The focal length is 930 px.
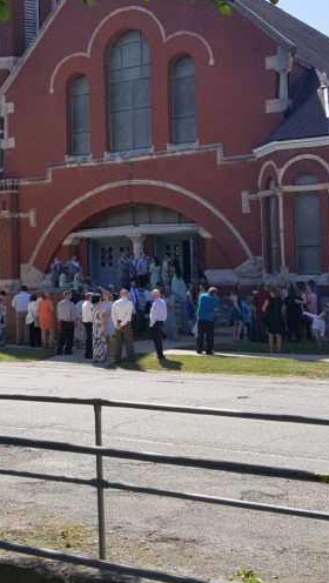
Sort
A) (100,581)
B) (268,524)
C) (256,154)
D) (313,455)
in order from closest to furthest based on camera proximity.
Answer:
(100,581), (268,524), (313,455), (256,154)

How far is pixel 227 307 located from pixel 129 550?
75.9 ft

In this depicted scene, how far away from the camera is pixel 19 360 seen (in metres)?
24.1

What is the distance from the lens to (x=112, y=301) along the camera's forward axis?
22.6m

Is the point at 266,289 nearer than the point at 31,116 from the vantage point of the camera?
Yes

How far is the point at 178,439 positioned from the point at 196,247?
2157 centimetres

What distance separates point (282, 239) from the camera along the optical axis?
27.9 m

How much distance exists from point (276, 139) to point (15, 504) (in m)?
21.6

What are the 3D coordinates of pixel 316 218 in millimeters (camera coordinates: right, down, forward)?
(4475, -2186, 27562)

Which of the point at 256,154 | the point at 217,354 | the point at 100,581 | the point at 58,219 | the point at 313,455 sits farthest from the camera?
the point at 58,219

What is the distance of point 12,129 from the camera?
3591cm

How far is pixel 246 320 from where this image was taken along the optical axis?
2644 centimetres

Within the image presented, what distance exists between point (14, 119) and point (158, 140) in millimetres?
6939

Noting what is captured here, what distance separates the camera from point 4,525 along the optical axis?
7086mm

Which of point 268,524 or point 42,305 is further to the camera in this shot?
point 42,305

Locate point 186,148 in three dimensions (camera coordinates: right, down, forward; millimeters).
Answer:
(744, -4872, 31380)

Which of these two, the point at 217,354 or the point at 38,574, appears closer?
the point at 38,574

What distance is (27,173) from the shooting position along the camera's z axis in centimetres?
3535

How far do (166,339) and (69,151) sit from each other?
35.3 feet

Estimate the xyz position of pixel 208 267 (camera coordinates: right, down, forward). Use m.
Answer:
(1.45, -0.82, 30.92)

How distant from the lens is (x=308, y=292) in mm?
26053

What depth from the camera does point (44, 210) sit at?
34763 millimetres

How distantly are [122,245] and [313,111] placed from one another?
8.94m
